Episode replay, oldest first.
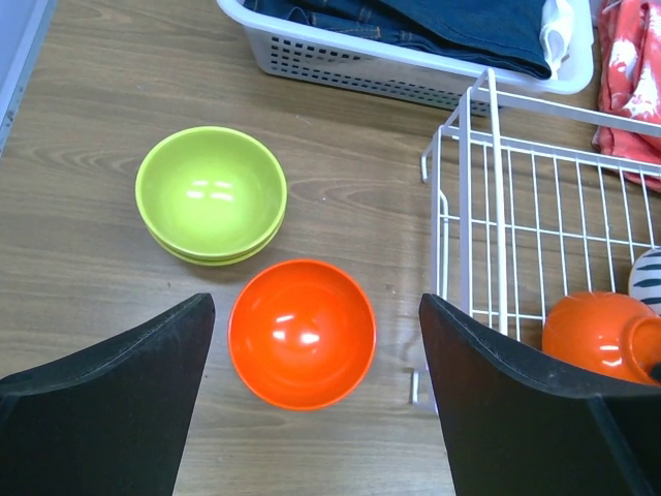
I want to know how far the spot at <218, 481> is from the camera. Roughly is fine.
31 centimetres

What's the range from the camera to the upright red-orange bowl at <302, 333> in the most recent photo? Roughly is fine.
33 centimetres

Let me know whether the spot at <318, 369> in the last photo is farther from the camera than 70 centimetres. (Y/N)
N

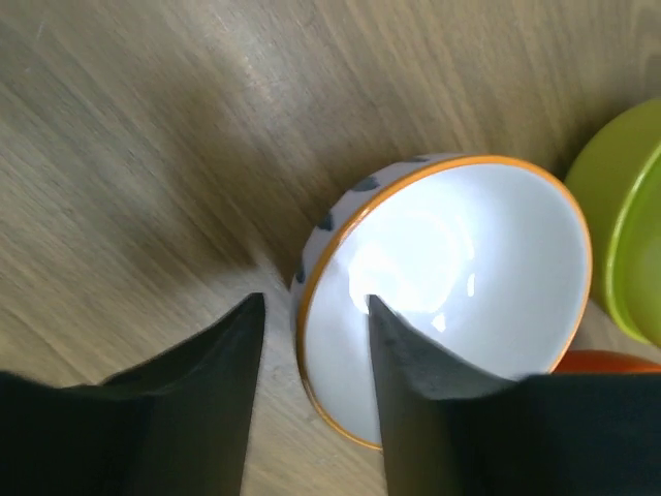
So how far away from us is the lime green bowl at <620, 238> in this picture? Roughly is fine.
14 centimetres

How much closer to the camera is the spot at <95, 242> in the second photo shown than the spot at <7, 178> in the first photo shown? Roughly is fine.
20 centimetres

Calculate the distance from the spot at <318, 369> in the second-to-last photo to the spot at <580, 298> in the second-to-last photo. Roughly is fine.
23 centimetres

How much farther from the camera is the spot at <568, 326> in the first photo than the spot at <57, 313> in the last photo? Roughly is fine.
18 centimetres

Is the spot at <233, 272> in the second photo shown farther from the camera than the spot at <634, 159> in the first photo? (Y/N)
N

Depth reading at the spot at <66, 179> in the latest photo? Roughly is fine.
13 centimetres

